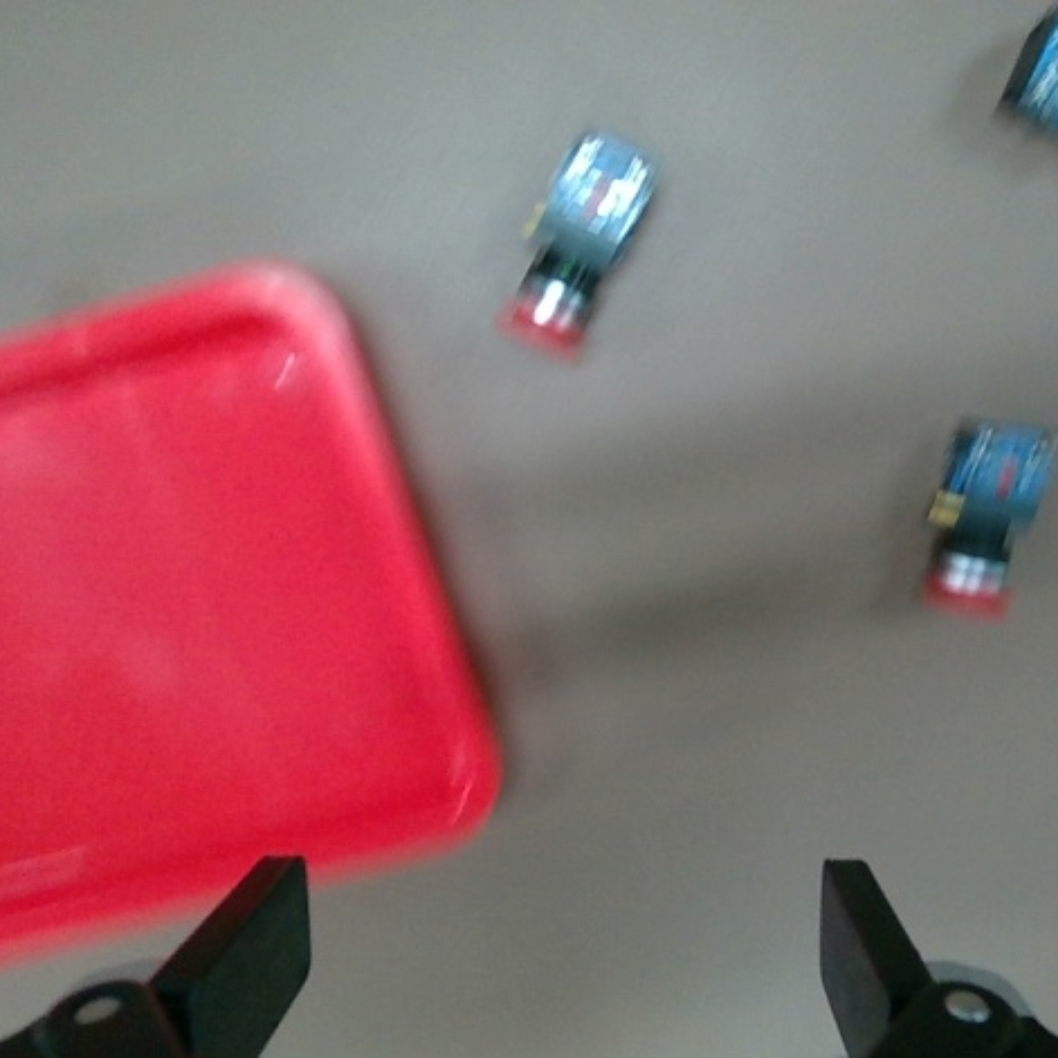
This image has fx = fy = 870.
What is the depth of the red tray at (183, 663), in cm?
38.7
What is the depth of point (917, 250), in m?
0.365
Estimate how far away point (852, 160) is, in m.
0.355
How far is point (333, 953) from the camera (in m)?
0.448
